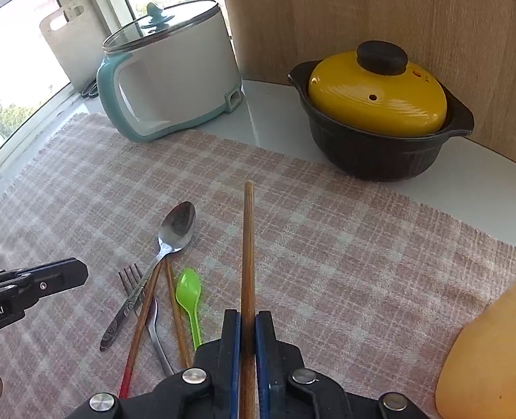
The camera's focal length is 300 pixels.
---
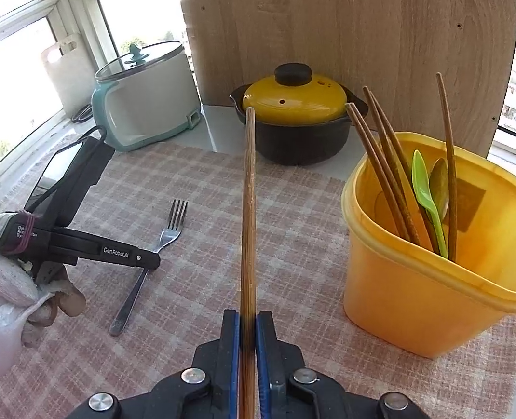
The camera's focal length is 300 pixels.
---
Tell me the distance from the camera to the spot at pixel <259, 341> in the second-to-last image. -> 0.093 metres
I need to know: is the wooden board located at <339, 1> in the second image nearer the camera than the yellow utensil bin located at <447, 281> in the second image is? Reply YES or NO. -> NO
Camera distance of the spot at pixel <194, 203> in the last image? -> 0.381 metres
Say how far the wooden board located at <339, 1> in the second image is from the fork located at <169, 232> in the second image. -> 0.403 metres
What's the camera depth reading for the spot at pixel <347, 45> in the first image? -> 0.334 metres
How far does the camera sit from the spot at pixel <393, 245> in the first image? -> 0.247 metres
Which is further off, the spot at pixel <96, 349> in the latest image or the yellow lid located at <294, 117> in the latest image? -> The yellow lid located at <294, 117> in the latest image
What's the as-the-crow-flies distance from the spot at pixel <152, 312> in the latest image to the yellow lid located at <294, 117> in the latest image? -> 0.276 metres
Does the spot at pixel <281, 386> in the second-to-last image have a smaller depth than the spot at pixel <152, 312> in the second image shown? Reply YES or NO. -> YES
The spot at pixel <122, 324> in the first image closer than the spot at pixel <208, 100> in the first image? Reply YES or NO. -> YES
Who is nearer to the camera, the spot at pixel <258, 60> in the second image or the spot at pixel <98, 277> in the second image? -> The spot at pixel <98, 277> in the second image
